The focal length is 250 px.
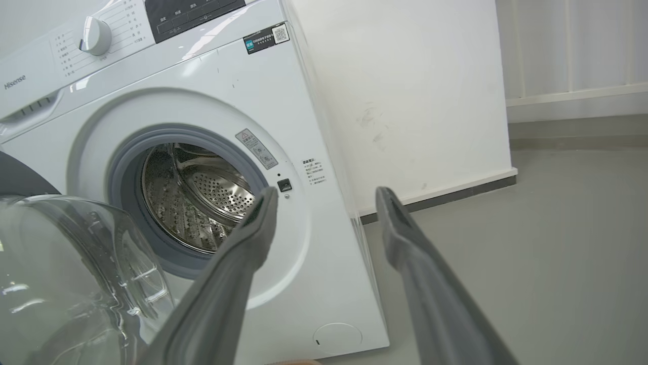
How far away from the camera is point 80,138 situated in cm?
45.2

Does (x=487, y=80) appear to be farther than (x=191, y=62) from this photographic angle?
Yes

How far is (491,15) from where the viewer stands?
832 millimetres

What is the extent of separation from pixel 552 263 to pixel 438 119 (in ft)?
1.925

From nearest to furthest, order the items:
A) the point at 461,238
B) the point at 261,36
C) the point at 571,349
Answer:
the point at 261,36 → the point at 571,349 → the point at 461,238

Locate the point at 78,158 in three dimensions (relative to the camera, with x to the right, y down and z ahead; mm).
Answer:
(-473, -42, 471)

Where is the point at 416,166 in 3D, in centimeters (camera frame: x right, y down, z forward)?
(39.5, -5.8, 103.4)

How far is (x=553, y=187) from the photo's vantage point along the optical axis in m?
0.943

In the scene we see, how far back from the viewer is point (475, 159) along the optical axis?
1.015 meters

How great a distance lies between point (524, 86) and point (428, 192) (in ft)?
2.582

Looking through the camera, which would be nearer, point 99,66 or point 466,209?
point 99,66

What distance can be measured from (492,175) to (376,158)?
1.618 feet

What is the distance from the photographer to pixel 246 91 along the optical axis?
0.398 meters

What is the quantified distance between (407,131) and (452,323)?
39.52 inches

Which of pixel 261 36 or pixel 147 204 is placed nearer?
pixel 261 36

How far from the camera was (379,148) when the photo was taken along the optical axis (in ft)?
3.337

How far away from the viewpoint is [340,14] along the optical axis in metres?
0.860

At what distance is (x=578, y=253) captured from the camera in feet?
2.169

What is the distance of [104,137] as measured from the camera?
45.9 cm

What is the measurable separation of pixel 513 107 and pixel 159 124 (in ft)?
5.087

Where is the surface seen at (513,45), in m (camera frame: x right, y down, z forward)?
(0.920, -0.641, 1.158)

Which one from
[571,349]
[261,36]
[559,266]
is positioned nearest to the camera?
[261,36]

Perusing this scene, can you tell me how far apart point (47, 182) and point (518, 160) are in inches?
66.53
